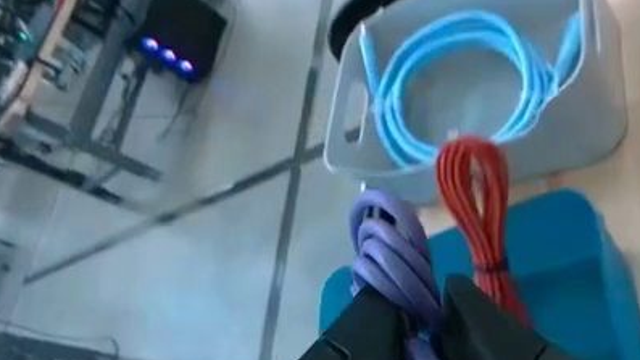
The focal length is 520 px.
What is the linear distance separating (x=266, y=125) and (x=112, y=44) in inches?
53.67

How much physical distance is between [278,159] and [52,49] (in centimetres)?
165.7

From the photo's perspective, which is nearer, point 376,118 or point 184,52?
point 376,118

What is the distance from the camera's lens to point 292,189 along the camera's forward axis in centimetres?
216.0

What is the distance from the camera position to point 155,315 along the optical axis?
261.3cm

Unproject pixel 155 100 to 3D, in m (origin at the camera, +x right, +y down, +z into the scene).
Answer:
(-1.136, -0.548, 3.856)

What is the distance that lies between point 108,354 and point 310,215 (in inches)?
59.89

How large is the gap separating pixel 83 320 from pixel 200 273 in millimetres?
1298

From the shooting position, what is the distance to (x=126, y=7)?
3464 mm

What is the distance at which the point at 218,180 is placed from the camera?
2.73 meters

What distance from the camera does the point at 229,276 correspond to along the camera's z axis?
224.8 cm

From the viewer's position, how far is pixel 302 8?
2857 mm

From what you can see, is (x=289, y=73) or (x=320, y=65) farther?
(x=289, y=73)

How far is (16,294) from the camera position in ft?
15.11

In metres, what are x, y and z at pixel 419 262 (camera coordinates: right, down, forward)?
(0.018, 0.015, 0.094)

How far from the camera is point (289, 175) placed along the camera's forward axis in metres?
2.23

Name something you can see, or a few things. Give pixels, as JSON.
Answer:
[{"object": "red cable", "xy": [476, 215]}, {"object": "light-blue cable", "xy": [463, 65]}]

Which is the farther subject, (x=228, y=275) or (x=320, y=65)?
(x=320, y=65)
